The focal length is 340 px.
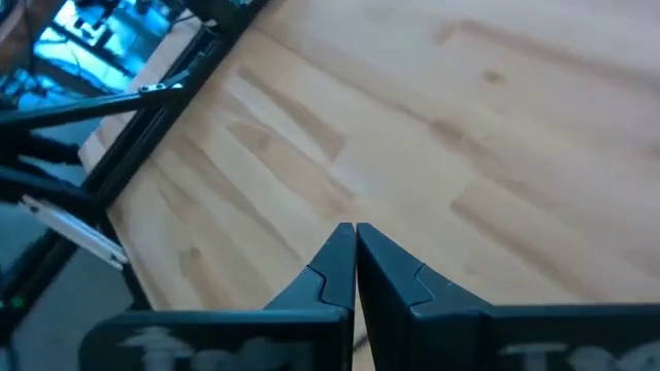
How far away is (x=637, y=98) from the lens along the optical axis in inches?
10.36

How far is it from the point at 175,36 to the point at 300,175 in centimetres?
39.9

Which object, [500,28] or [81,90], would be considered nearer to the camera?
[500,28]

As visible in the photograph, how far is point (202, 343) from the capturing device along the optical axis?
3.5 centimetres

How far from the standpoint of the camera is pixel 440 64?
351mm

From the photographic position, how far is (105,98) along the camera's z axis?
453 millimetres

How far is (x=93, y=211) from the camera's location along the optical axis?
51.4cm

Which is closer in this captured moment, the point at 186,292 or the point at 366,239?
the point at 366,239

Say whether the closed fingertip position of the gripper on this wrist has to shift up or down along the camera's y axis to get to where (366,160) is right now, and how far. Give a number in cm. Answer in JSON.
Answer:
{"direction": "up", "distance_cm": 4.3}

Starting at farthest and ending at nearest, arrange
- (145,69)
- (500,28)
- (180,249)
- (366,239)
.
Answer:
1. (145,69)
2. (180,249)
3. (500,28)
4. (366,239)

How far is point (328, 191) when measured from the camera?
1.194ft

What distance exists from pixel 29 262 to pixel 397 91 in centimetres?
64.0

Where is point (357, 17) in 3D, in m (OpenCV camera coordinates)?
(0.038, -0.211, 0.425)

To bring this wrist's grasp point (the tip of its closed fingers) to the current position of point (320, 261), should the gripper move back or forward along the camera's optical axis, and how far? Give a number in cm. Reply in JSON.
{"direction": "back", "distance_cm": 3.2}

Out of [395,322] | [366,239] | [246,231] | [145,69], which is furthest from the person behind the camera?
[145,69]

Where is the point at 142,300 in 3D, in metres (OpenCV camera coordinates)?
(-0.242, 0.153, 0.437)

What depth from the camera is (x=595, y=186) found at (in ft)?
0.846

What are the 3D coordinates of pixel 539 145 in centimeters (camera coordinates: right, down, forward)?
(18.1, -3.2, 28.4)

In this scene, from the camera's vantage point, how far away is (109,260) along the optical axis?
0.474 meters

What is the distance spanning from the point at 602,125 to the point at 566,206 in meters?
0.074

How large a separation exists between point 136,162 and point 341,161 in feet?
1.166

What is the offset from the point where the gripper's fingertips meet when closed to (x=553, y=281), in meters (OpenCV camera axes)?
(0.160, 0.056, 0.142)

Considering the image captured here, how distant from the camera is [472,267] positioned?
27.9cm

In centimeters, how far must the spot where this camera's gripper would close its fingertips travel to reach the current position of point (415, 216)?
21.6

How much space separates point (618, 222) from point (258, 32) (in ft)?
1.591

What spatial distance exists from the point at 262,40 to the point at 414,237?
1.197ft

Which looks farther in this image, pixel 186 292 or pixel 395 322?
pixel 186 292
